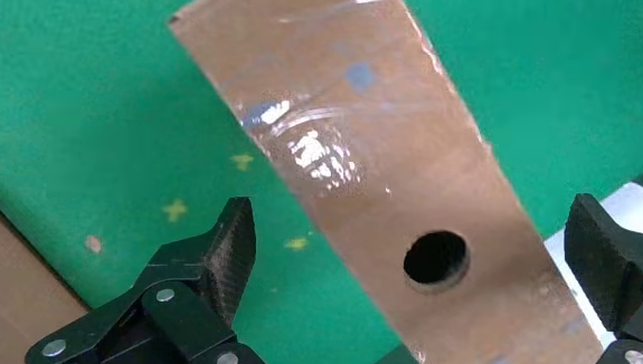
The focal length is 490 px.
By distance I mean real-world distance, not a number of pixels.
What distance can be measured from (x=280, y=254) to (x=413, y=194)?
0.871 ft

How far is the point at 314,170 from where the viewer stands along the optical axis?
0.438 ft

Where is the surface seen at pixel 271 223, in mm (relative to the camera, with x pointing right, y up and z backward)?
(-37, -32, -381)

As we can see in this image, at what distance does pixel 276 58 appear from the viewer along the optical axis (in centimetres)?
12.7

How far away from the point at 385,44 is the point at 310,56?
2.0 centimetres

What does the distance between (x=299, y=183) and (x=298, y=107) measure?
0.068ft

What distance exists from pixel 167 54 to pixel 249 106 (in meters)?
0.24

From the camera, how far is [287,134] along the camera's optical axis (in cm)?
13.2

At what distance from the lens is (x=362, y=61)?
127mm

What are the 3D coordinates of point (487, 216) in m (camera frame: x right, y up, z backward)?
(0.048, -0.010, -0.136)

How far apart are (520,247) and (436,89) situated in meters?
0.05

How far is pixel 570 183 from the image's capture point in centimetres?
41.7

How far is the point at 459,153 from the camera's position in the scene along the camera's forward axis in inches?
5.22

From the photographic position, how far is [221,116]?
35.5cm

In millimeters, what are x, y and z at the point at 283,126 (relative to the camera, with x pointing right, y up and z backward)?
(-10, 15, -131)

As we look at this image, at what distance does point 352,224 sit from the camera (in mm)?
136

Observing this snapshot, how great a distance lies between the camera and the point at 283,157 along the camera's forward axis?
133mm

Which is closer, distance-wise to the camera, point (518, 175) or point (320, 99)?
point (320, 99)

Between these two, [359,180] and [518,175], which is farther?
[518,175]

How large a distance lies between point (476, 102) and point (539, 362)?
0.900 feet
